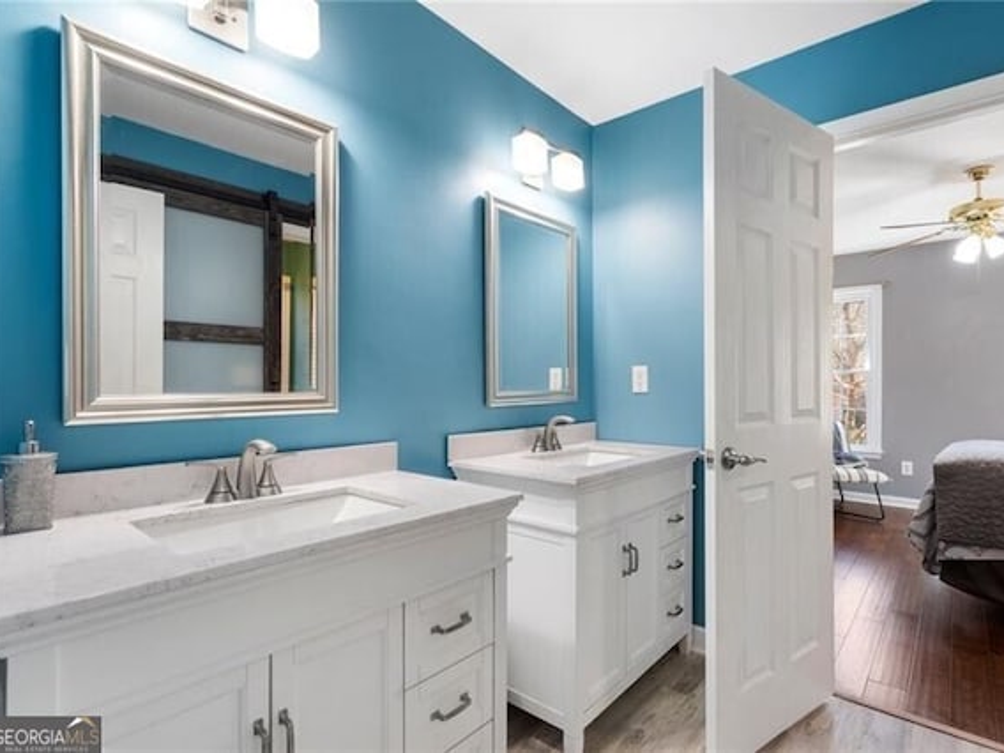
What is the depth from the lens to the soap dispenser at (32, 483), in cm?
100.2
